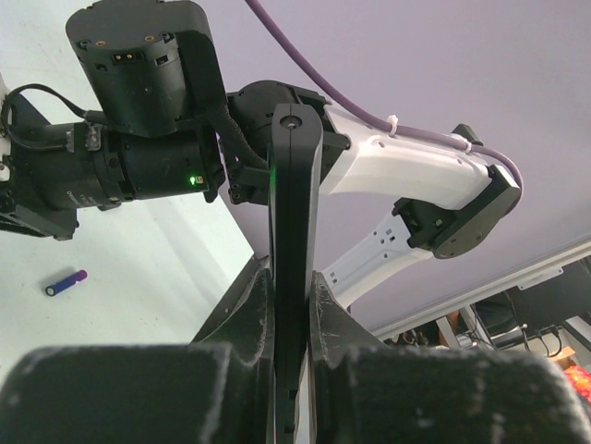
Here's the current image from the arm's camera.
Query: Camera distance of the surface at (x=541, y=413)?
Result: In this image, the depth of the surface at (x=541, y=413) is roughly 3.1 cm.
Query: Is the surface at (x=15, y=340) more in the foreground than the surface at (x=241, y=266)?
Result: Yes
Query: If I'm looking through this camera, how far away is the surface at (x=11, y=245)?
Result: The distance from the camera to the surface at (x=11, y=245) is 31.6 cm.
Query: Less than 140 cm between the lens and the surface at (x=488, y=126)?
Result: Yes
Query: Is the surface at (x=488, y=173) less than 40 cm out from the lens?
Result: Yes
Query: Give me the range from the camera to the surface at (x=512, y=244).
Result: The scene depth at the surface at (x=512, y=244) is 79.9 cm.
